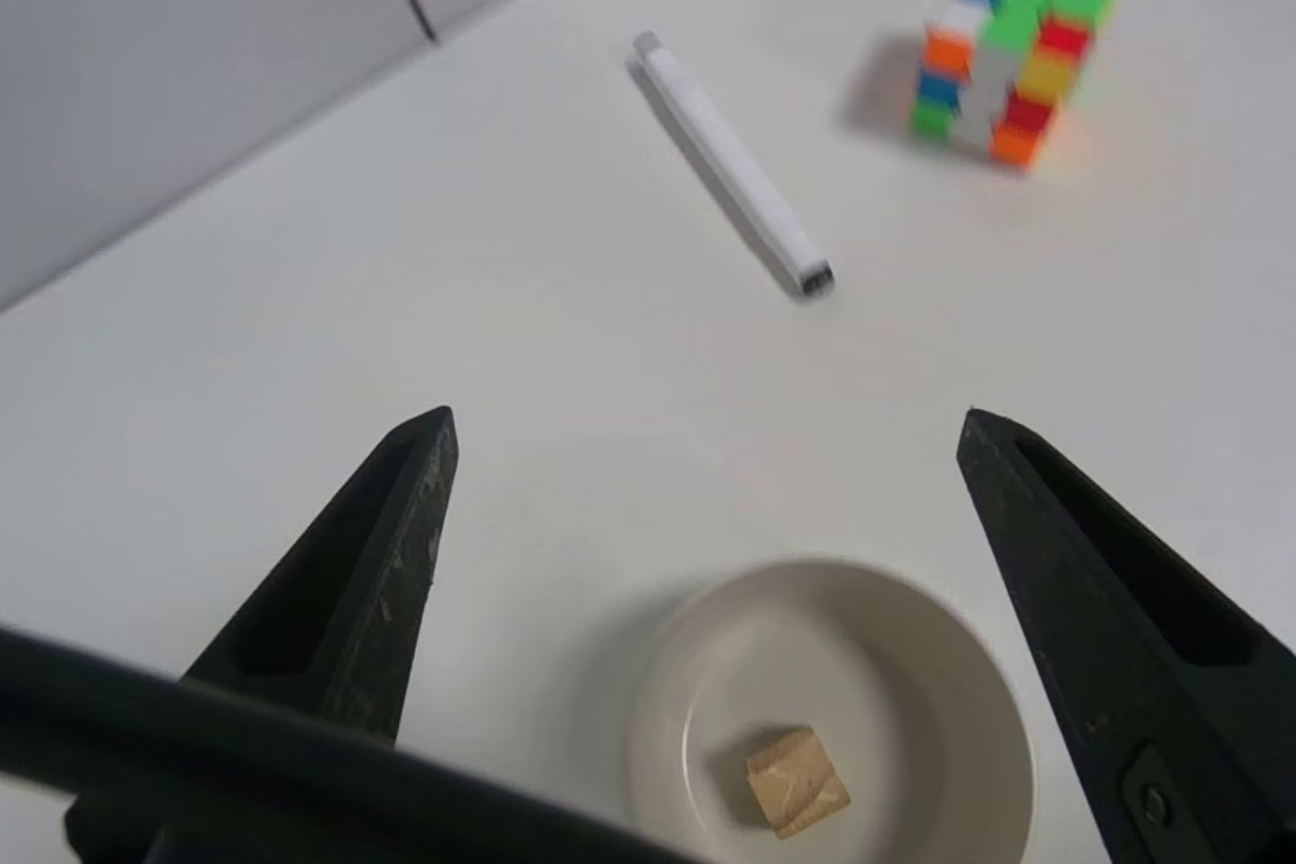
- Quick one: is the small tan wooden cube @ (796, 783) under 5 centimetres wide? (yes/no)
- Yes
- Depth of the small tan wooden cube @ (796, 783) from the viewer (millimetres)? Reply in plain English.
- The camera sees the small tan wooden cube @ (796, 783) at a depth of 241 millimetres.
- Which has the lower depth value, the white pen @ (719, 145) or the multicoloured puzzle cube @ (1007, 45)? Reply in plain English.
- When the white pen @ (719, 145) and the multicoloured puzzle cube @ (1007, 45) are compared by distance to the camera, the closer is the multicoloured puzzle cube.
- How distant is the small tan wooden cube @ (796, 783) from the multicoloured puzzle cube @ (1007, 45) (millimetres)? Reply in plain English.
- Between the multicoloured puzzle cube @ (1007, 45) and the small tan wooden cube @ (796, 783), the distance is 265 millimetres.
